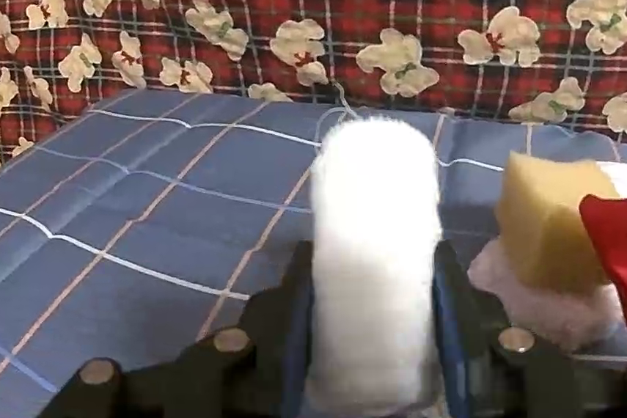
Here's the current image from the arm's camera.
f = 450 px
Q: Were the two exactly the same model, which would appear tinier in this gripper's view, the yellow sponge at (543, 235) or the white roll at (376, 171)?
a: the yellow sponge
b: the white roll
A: a
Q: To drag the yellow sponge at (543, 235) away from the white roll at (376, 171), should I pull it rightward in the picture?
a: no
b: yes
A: b
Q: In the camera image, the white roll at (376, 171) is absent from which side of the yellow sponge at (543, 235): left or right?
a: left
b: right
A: b
